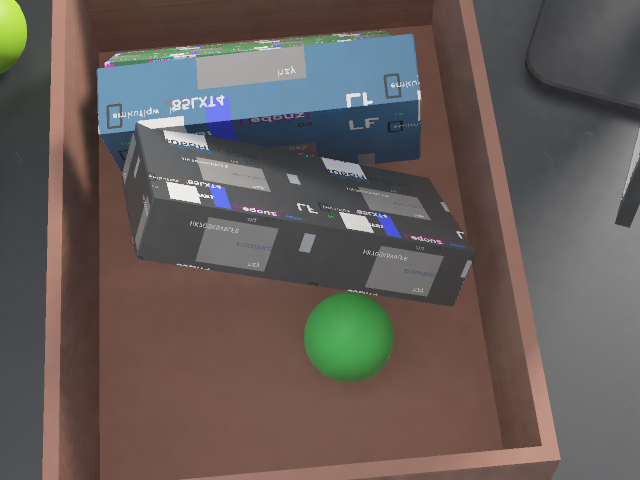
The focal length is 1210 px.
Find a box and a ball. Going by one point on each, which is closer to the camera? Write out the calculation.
Box: at (291, 217), depth ≈ 62.9 cm
Ball: at (349, 337), depth ≈ 71.0 cm
Depths: 62.9 < 71.0
Answer: box
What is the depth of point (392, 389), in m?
0.750
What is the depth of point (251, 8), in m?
0.851
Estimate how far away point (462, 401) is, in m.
0.745
